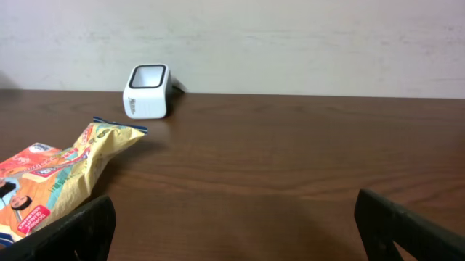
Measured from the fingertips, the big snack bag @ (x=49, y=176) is 11.1 in away.
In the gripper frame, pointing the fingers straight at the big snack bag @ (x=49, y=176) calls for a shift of 8.5 in to the left and 3.7 in down.
